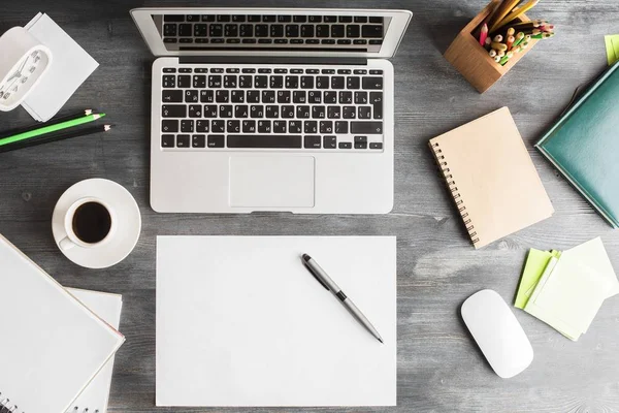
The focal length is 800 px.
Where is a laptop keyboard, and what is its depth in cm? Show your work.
Pixel: (272, 108)
Edge pixels: (161, 106), (382, 110)
Span in pixels = √((382 - 161)² + (110 - 106)²) = 221 px
Actual span ≈ 27.3 cm
Depth = focal length × actual span / span in pixels = 800 × 27.3 / 221 = 98.8 cm
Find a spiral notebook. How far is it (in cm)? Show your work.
Pixel: (491, 178)
Edge pixels: (468, 123), (515, 231)
Span in pixels = √((515 - 468)² + (231 - 123)²) = 118 px
Actual span ≈ 14.8 cm
Depth = focal length × actual span / span in pixels = 800 × 14.8 / 118 = 100.3 cm
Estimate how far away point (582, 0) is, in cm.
102.3
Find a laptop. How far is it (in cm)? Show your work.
Pixel: (271, 109)
Edge pixels: (152, 105), (393, 112)
Span in pixels = √((393 - 152)² + (112 - 105)²) = 241 px
Actual span ≈ 29.9 cm
Depth = focal length × actual span / span in pixels = 800 × 29.9 / 241 = 99.3 cm
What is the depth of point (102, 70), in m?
1.014
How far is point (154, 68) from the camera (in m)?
0.996
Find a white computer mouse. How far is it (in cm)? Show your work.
Pixel: (497, 332)
Edge pixels: (475, 293), (521, 372)
Span in pixels = √((521 - 475)² + (372 - 293)²) = 91 px
Actual span ≈ 11.3 cm
Depth = focal length × actual span / span in pixels = 800 × 11.3 / 91 = 99.3 cm
